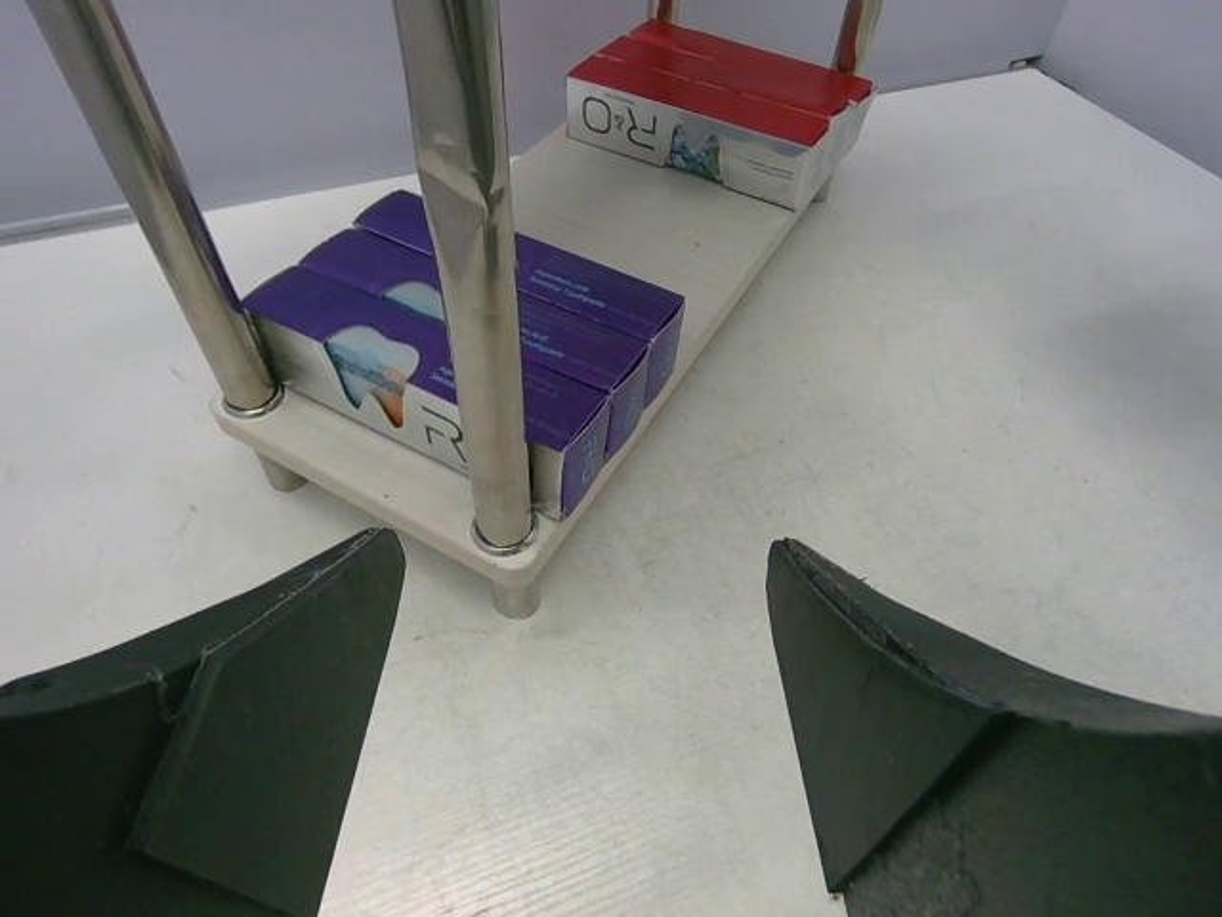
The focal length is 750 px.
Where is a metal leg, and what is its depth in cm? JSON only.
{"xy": [205, 306], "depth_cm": 33.2}
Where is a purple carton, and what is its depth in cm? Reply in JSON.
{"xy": [350, 348], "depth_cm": 34.3}
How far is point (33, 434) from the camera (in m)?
0.450
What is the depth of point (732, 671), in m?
0.371
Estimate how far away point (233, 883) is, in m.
0.082
